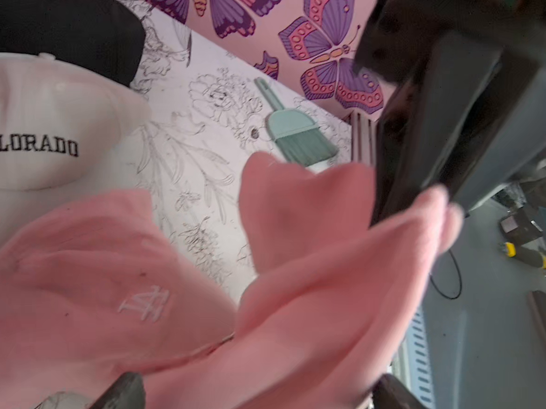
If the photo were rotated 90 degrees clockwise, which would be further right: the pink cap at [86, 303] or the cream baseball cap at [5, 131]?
the cream baseball cap
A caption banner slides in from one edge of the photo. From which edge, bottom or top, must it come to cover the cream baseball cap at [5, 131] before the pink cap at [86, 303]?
top
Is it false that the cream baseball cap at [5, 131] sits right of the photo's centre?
yes
